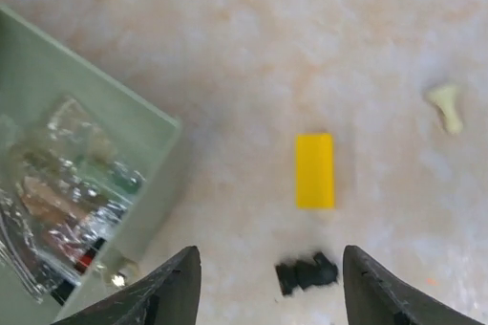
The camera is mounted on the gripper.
The yellow cube at (314, 143) is at a depth of 28 centimeters.
Measured end to end, the yellow cube at (314, 143) is approximately 5 centimeters.
